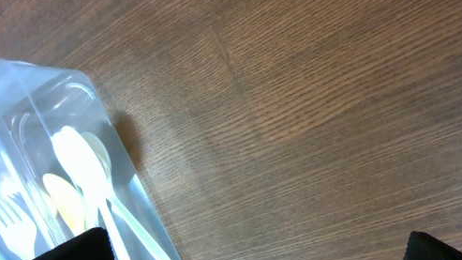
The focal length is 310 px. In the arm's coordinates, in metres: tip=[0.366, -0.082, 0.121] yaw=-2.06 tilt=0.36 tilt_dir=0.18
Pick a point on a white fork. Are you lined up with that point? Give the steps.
White fork: at (15, 227)
Where the gripper would land: (300, 155)
Error right in the picture ≈ -0.292 m
Error up in the picture ≈ -0.094 m
Picture right, in the arm's axes = (cos(yaw), sin(yaw)) = (cos(-2.06), sin(-2.06)) = (-0.470, -0.883)
Picture up, in the arm's axes = (-sin(yaw), cos(yaw)) = (0.883, -0.470)
Move = error right × picture right + error up × picture up = -0.292 × (-0.470, -0.883) + (-0.094) × (0.883, -0.470) = (0.054, 0.302) m
Goal = tip + move = (0.366, -0.082) + (0.054, 0.302) = (0.420, 0.220) m
Length of the move = √(0.054² + 0.302²) = 0.307 m
Lined up (within 0.02 m)? 0.307 ≥ 0.02, so no
